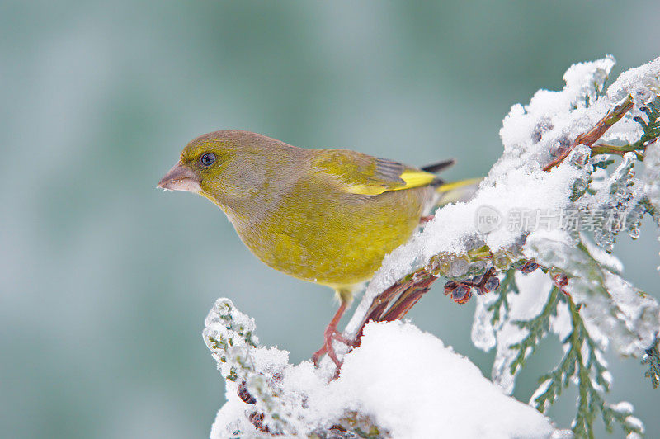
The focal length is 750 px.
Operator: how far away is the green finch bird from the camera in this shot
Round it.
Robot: I'd estimate 30 centimeters.
